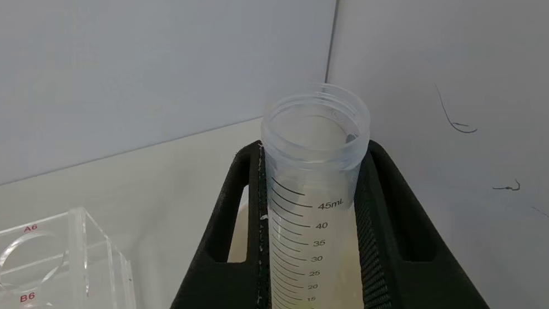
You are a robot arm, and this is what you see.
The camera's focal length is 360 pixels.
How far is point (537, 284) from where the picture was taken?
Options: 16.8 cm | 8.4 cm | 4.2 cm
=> 16.8 cm
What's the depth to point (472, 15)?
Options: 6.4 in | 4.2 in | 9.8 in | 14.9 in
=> 6.4 in
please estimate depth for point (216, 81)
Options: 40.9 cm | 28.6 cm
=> 28.6 cm
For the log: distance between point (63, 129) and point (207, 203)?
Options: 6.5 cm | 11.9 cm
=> 11.9 cm
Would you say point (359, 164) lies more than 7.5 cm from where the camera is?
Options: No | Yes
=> Yes
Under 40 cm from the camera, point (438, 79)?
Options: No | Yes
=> Yes
